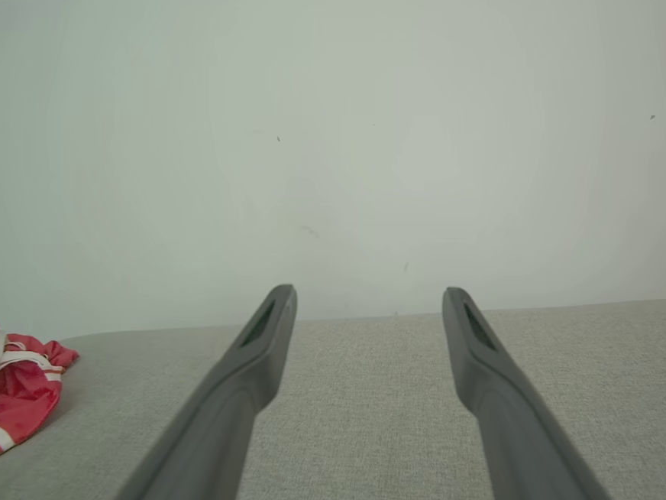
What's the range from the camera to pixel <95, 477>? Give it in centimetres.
Depth: 29.5 cm.

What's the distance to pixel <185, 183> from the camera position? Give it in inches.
Around 28.3 in.

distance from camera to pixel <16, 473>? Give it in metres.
That's 0.323 m.

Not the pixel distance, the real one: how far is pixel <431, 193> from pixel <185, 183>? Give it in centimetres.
I'd say 44.3 cm.

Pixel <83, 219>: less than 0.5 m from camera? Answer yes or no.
no

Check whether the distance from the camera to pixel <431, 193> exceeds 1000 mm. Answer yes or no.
no

